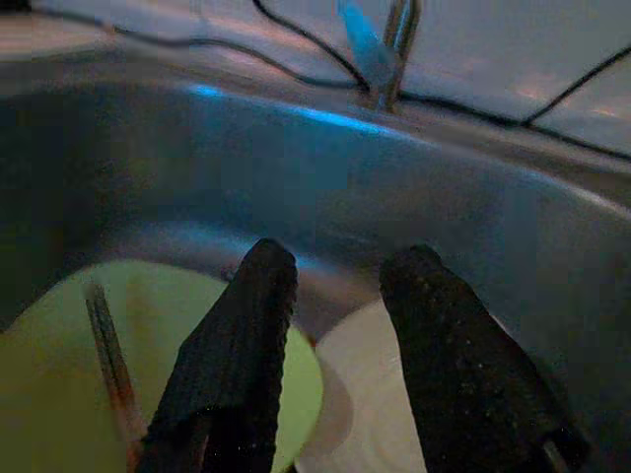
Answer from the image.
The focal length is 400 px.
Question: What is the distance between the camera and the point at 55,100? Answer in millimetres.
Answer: That's 285 millimetres.

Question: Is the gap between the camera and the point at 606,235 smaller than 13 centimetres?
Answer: No.

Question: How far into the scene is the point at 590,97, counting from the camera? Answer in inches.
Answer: Looks like 15 inches.

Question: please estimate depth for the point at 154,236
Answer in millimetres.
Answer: Roughly 378 millimetres from the viewpoint.

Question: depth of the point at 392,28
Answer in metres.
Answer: Depth: 0.34 metres.

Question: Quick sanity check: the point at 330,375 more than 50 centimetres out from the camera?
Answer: No.

